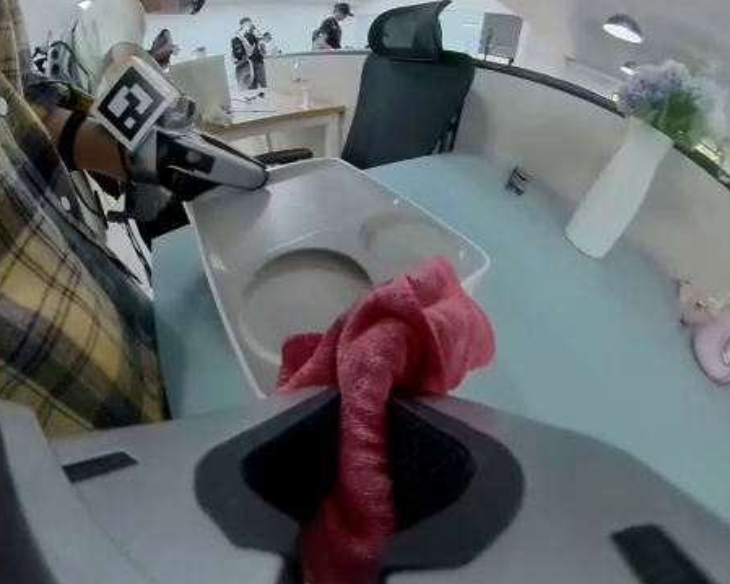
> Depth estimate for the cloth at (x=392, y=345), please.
That's 10.0 centimetres.
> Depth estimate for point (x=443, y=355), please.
That's 10.2 centimetres.
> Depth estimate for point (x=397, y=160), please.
That's 65.6 centimetres.
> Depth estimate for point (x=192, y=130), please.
That's 21.0 centimetres.
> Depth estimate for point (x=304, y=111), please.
That's 87.5 centimetres.
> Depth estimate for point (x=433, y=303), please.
That's 11.2 centimetres.
